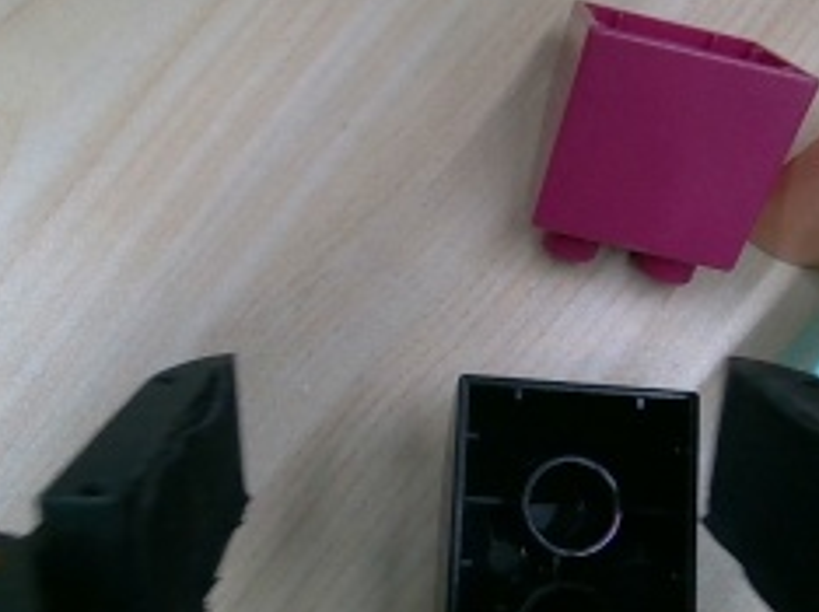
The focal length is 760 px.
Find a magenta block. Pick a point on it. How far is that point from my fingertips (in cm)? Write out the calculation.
Where the fingertips would meet: at (476, 421), depth ~ 11.4 cm
Magenta block: at (677, 99), depth ~ 10.2 cm
Ahead = object depth - fingertip depth = 10.2 - 11.4 = -1.2 cm
Right of the fingertips ~ 2.6 cm
Down from the fingertips ~ -4.4 cm
Straight-line distance = sqrt(ahead**2 + right**2 + down**2) = sqrt((-1.2)**2 + 2.6**2 + (-4.4)**2) = 5.2 cm
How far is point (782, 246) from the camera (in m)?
0.12
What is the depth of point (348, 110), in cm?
13.1
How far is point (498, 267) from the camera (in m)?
0.13
